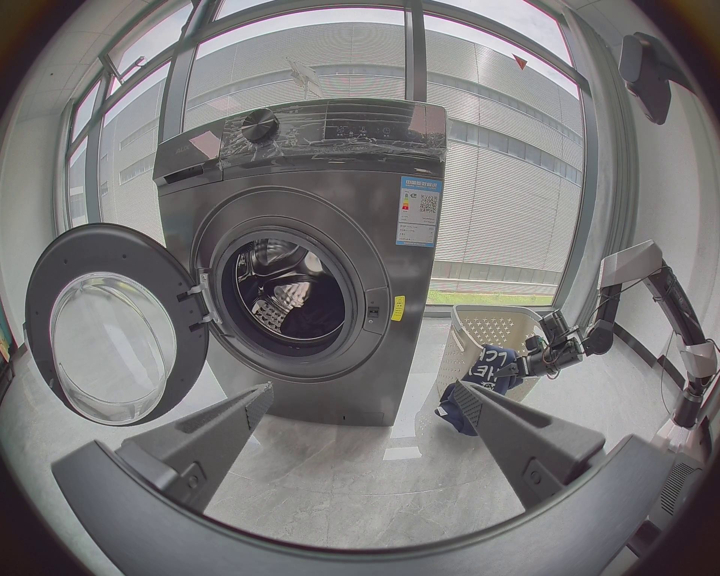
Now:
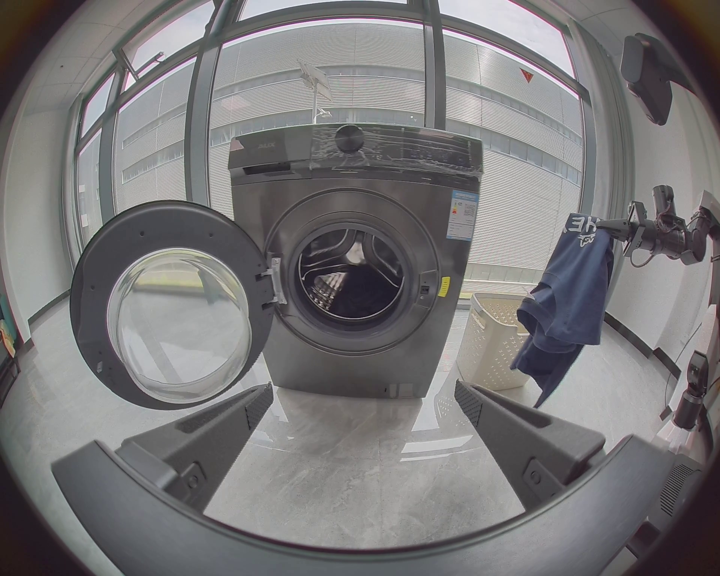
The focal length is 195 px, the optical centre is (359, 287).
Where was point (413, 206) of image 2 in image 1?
[346, 203]
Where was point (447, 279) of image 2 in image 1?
[401, 299]
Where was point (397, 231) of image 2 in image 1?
[328, 238]
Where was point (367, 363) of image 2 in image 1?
[318, 390]
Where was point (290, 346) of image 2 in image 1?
[235, 367]
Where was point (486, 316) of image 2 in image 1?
[466, 336]
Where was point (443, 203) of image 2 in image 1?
[388, 197]
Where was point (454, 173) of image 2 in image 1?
[397, 151]
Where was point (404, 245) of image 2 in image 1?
[339, 256]
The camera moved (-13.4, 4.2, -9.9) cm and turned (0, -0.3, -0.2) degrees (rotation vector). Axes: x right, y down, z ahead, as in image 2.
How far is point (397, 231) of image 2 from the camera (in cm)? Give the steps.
Match in image 1: (328, 238)
Lens distortion: small
Corrected for the turn = (328, 238) rotated by (0, 0.3, 0.2) degrees = (329, 238)
Disparity in x = 329 - 397 = -68 px
Pixels from centre = 329 - 359 = -30 px
Depth = (focal length * move right - pixels from centre * move ahead) / disparity = (195 * (-13.4) - (-30) * (-9.9)) / (-68) = (-2613 - 297) / (-68) = -2910 / (-68) = 42.8 cm
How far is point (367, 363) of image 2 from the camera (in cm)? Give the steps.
Match in image 1: (318, 390)
Lens distortion: too large to triangulate
Depth ≈ 58.0 cm
